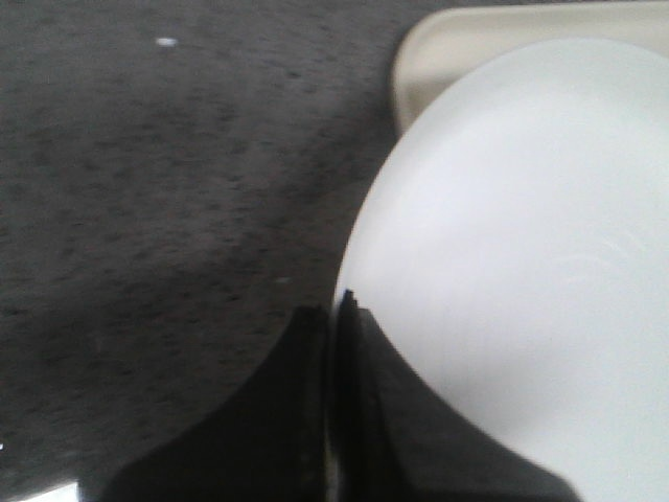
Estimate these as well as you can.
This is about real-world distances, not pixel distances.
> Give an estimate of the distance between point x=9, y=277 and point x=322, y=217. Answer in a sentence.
Taking depth into account, point x=9, y=277 and point x=322, y=217 are 4.1 inches apart.
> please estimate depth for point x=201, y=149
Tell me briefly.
The camera is separated from point x=201, y=149 by 7.4 inches.
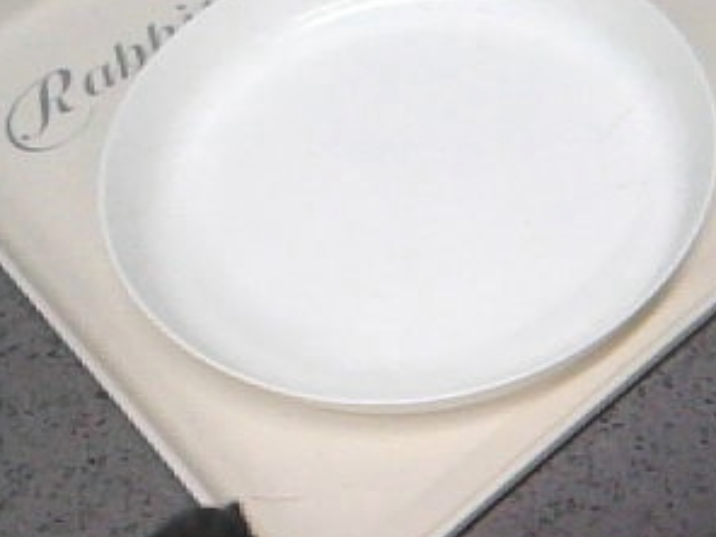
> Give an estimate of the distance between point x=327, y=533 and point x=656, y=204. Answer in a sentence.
Taking depth into account, point x=327, y=533 and point x=656, y=204 are 5.3 inches apart.
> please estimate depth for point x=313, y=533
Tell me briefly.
The camera is separated from point x=313, y=533 by 12.0 inches.
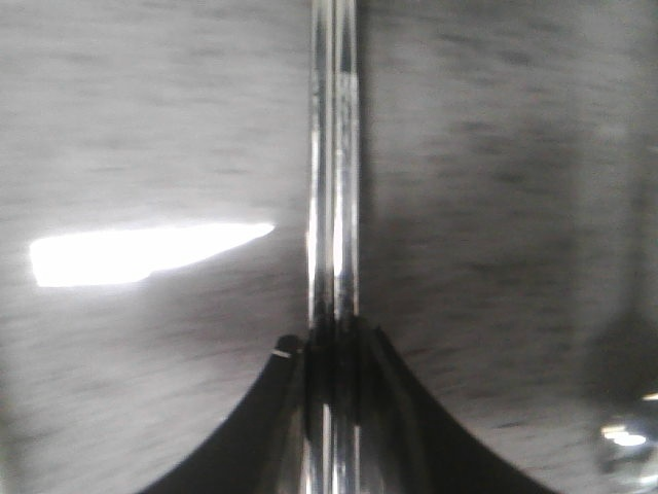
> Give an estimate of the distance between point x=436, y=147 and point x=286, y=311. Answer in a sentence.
Taking depth into account, point x=436, y=147 and point x=286, y=311 are 2.2 inches apart.
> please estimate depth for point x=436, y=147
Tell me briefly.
The camera is separated from point x=436, y=147 by 4.8 inches.
